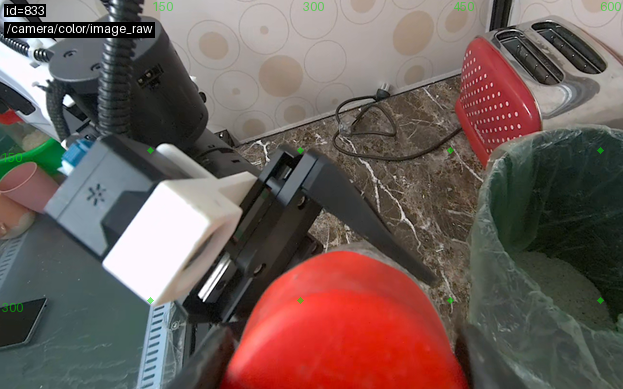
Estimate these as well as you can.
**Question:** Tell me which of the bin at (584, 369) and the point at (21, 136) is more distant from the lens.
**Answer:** the point at (21, 136)

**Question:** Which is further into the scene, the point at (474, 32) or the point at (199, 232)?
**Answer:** the point at (474, 32)

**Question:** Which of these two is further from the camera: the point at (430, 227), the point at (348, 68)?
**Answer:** the point at (348, 68)

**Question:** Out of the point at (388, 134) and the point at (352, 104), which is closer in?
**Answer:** the point at (388, 134)

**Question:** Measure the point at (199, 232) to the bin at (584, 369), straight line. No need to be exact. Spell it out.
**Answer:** twenty-four centimetres

